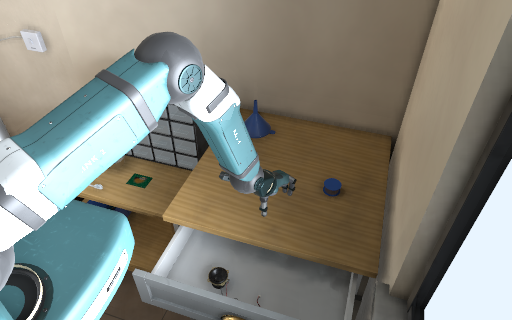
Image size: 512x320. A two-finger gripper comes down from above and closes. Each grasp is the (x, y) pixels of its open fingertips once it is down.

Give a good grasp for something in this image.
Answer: [[320, 186], [343, 191]]

